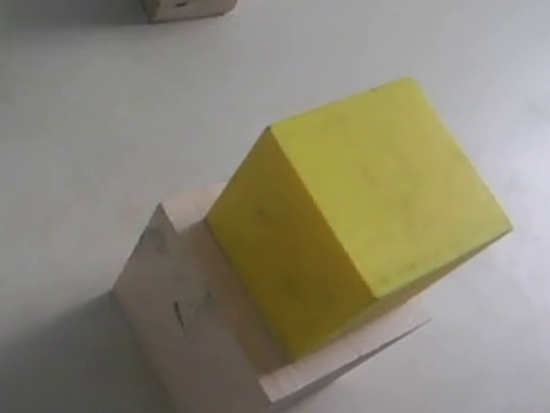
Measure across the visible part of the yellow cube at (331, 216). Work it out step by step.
True size ≈ 8.2 cm
Edge pixels: (238, 272), (457, 143)
Size in the image = sqrt((457 - 238)^2 + (272 - 143)^2) = 254 px
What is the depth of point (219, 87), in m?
0.41
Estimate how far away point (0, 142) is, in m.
0.36
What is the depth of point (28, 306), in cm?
32.9
